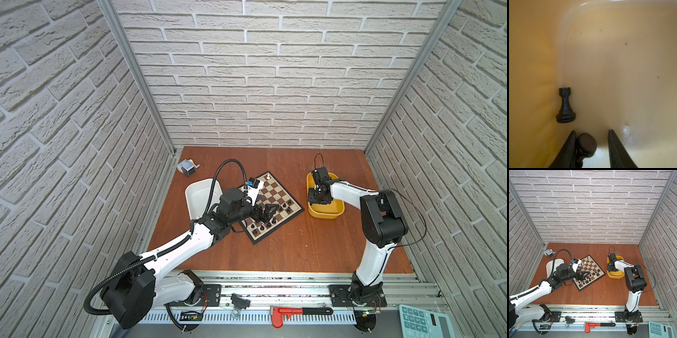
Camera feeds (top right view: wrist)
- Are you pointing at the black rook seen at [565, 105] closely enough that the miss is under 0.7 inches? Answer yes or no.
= No
